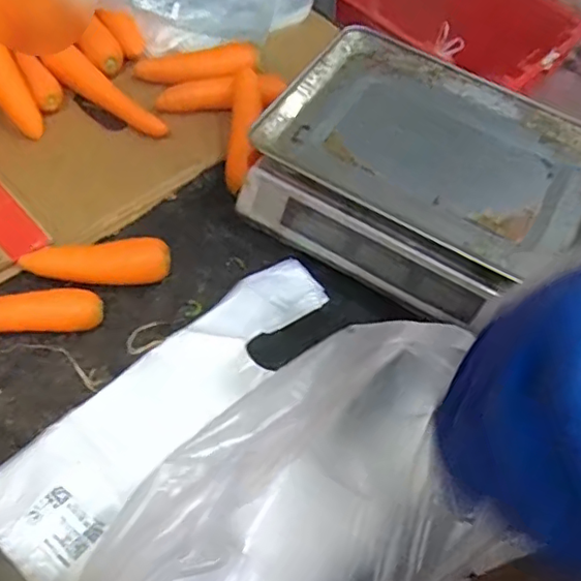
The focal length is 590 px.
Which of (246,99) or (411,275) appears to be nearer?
(411,275)

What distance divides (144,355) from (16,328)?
11.8 centimetres

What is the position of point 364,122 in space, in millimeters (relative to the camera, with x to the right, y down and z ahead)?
(73, -168, 615)

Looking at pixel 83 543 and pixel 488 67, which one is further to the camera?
pixel 488 67

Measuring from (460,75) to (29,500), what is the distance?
1.913ft

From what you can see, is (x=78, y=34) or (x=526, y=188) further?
(x=78, y=34)

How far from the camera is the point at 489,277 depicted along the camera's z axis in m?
0.546

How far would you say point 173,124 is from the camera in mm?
687

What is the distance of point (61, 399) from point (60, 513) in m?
0.102

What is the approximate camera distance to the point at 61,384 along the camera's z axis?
51.2 centimetres

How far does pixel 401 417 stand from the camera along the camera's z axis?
1.279ft

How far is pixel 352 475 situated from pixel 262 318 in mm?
214

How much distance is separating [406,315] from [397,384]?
0.219 m

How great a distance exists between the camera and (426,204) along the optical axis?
565mm

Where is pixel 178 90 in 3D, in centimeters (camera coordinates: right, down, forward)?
(-13.1, -23.2, 69.4)

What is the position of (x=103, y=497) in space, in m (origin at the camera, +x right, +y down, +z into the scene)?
(-0.148, 0.165, 0.455)

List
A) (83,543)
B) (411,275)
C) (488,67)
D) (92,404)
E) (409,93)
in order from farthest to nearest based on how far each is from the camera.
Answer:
(488,67) → (409,93) → (411,275) → (92,404) → (83,543)

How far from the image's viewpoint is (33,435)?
481mm

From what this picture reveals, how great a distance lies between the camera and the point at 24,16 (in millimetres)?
719

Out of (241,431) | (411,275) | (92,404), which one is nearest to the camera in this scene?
(241,431)

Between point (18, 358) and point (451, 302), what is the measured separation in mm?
404

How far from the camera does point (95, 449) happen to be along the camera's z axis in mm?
470

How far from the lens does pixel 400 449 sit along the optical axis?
39.1 cm
